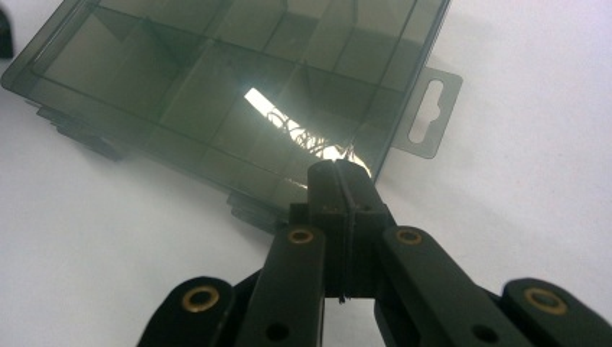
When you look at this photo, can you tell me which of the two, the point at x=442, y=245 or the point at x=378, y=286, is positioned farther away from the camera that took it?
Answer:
point at x=442, y=245
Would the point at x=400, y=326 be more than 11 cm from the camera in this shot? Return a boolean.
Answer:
false
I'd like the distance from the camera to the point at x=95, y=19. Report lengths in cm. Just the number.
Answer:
18.4
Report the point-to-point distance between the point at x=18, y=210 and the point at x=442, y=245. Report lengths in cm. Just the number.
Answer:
24.3
